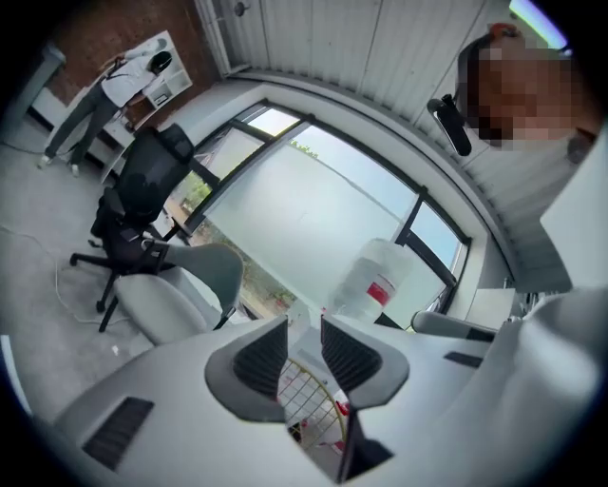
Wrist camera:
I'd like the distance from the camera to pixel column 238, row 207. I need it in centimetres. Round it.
137 cm

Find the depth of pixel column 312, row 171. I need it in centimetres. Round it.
143 cm

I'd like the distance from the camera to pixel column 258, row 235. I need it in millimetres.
1304 mm

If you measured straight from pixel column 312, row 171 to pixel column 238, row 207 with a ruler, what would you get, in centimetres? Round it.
85 cm

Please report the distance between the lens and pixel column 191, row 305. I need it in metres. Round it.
0.62 m

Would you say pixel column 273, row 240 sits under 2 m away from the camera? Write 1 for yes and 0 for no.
1

